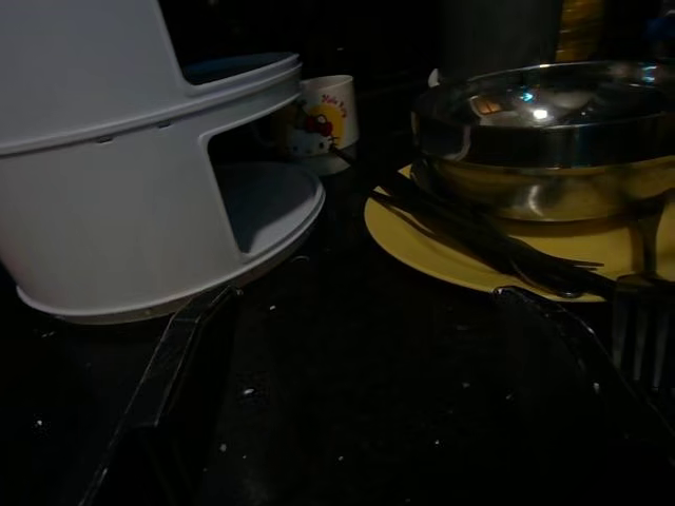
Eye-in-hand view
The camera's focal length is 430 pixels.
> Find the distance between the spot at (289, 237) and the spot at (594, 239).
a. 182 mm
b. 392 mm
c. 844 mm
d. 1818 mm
a
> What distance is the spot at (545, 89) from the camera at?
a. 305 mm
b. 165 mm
a
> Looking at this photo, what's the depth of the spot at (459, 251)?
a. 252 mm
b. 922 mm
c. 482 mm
a
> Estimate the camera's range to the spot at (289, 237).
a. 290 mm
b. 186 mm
a
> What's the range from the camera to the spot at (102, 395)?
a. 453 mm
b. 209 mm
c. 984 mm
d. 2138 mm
b
